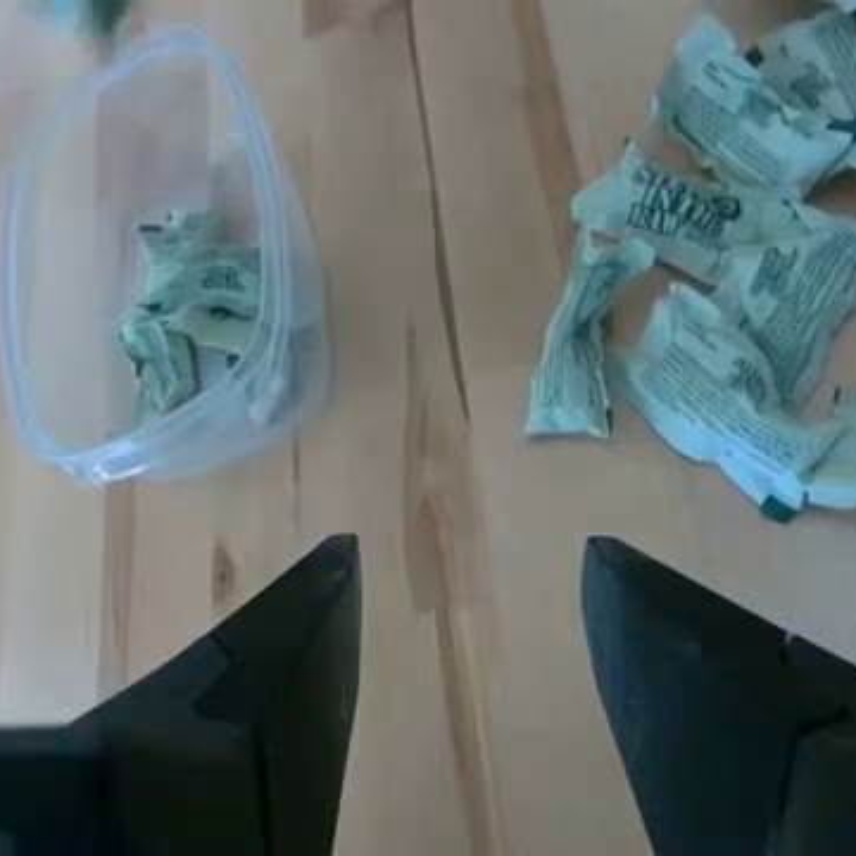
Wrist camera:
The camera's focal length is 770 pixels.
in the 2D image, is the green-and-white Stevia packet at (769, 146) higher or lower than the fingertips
higher
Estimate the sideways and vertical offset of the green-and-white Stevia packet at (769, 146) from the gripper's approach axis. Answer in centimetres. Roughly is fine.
right by 8 centimetres / up by 6 centimetres
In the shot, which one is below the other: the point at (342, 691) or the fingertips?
the point at (342, 691)
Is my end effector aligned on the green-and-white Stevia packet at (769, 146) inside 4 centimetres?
no
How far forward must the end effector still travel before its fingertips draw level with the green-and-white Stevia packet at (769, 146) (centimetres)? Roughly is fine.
11 centimetres
